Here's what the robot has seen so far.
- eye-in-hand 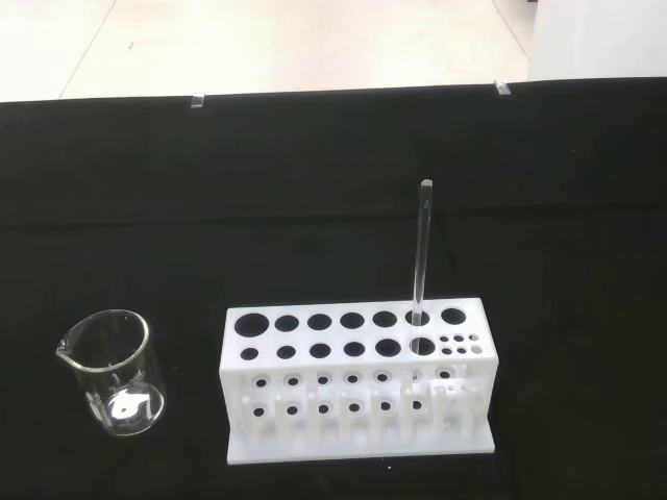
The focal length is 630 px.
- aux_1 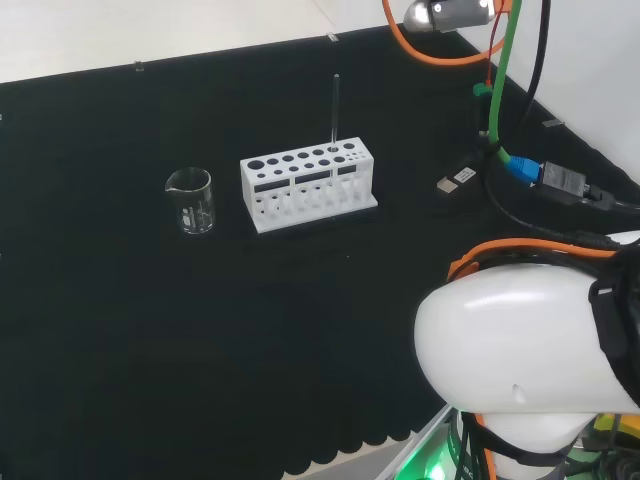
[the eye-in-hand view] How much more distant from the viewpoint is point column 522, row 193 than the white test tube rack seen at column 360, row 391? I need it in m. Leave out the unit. 0.290
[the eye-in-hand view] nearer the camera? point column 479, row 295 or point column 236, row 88 point column 479, row 295
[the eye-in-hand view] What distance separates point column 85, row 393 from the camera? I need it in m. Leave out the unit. 0.538
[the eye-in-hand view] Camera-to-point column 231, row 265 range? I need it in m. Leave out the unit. 0.745
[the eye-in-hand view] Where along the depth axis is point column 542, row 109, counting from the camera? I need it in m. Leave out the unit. 1.006
